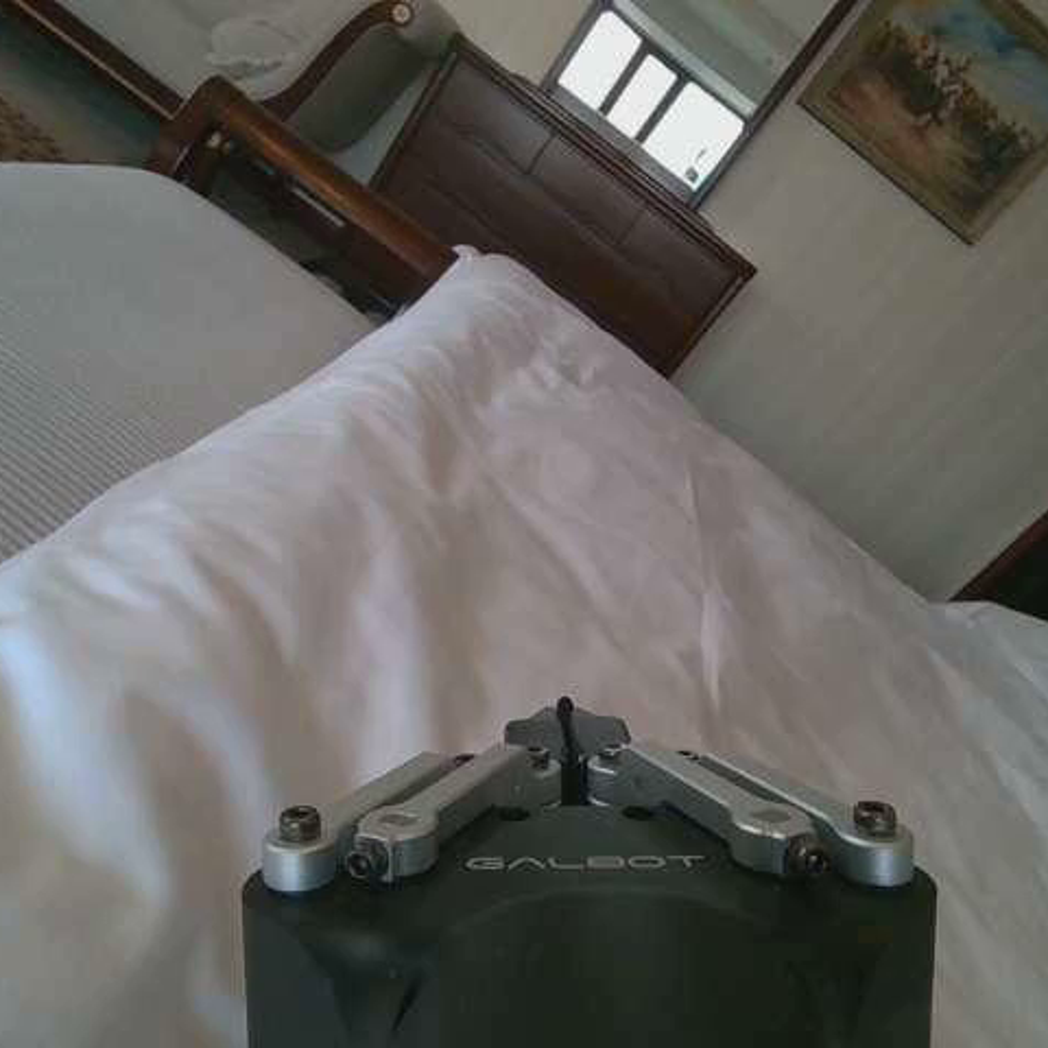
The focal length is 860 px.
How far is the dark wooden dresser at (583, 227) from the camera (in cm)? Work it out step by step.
Actual size ≈ 113.3 cm
Endpoints: (415, 113), (715, 317)
Apparent size = √((715 - 415)² + (317 - 113)²) = 363 px
Depth = focal length · actual size / apparent size = 860 · 113.3 / 363 = 268.4 cm
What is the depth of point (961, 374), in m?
3.212
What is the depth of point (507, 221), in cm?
272.8
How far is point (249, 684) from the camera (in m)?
0.291
